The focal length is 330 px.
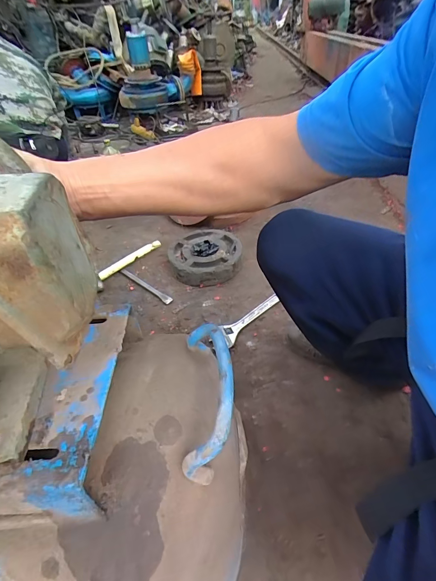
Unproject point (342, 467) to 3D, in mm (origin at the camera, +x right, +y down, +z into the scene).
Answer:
(232, 329, 610)

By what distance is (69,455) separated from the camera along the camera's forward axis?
0.713ft

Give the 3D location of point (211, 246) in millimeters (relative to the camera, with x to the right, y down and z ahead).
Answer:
(-22, -148, 1093)

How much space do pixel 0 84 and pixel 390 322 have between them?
1994 mm

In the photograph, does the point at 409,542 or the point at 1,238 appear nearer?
the point at 1,238

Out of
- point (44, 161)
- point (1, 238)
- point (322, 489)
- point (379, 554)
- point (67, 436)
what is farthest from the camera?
point (322, 489)

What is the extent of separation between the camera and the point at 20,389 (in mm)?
242

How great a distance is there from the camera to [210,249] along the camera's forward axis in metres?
1.079

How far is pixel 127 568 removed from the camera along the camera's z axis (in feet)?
0.778

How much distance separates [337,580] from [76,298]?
23.20 inches

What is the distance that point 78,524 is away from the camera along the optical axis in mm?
239

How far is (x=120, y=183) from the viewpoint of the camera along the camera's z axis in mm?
369

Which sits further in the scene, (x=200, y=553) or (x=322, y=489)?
(x=322, y=489)

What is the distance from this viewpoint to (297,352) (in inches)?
32.39

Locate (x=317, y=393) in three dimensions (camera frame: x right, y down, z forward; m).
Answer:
(0.226, 0.235, 0.746)

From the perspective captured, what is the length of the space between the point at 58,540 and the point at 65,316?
0.584ft

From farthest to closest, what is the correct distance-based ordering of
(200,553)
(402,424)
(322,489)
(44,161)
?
(402,424) → (322,489) → (44,161) → (200,553)

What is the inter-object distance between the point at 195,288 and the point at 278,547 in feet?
2.248

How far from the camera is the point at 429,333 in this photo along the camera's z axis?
277 millimetres

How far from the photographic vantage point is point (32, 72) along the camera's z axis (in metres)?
1.737

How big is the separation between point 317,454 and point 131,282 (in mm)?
757

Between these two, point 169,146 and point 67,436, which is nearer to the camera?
point 67,436

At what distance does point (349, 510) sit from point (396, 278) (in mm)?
403
